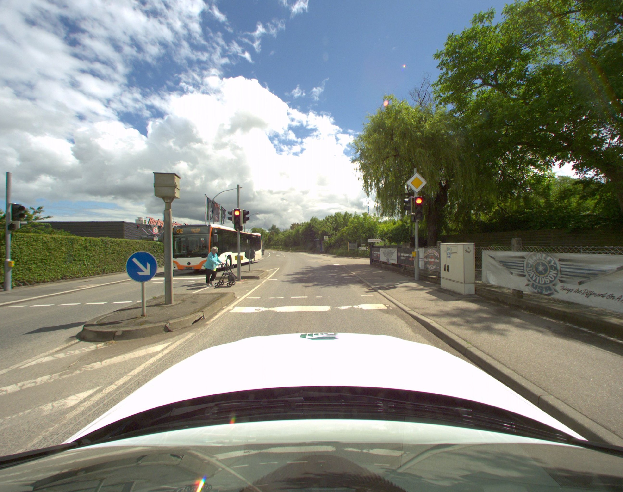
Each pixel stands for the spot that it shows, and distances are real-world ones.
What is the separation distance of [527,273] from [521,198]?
1734cm

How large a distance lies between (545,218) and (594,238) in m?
2.18

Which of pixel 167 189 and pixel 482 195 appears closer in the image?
pixel 167 189

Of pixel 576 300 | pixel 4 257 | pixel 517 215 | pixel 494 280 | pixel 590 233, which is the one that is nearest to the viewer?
pixel 576 300

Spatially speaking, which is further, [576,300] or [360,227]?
[360,227]

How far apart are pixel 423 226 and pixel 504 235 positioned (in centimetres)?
621

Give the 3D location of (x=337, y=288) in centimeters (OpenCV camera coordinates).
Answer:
(75, 152, 815)

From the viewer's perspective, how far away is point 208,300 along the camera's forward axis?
596cm

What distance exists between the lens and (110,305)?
6326 mm

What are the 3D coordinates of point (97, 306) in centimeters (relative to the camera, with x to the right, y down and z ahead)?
(-594, 165, 634)

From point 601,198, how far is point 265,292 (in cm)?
1832

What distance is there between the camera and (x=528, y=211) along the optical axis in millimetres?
13763

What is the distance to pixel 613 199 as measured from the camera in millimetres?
10626

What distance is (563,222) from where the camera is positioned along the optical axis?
12886 millimetres

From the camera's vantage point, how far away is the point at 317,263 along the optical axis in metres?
20.0

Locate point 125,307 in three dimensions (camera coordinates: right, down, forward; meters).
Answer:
(-4.92, 1.60, 6.02)

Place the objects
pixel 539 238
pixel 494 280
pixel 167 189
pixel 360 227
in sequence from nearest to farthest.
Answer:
1. pixel 167 189
2. pixel 494 280
3. pixel 539 238
4. pixel 360 227

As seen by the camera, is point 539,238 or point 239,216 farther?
point 539,238

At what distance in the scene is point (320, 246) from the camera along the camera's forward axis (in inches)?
2074

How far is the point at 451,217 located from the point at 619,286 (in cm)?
1855

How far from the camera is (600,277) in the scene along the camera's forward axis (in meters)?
3.51

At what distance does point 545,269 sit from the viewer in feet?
14.1

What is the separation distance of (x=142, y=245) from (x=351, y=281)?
47.6ft
